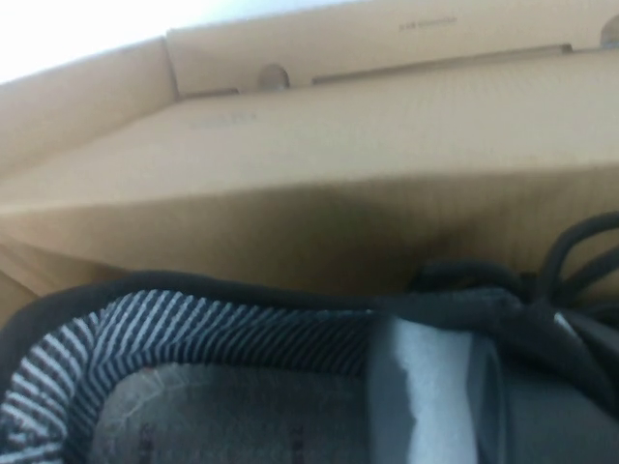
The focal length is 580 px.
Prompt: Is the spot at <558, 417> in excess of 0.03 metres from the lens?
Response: yes

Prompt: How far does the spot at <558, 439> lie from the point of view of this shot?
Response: 0.061 metres

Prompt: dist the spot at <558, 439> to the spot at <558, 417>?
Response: 0.008 metres

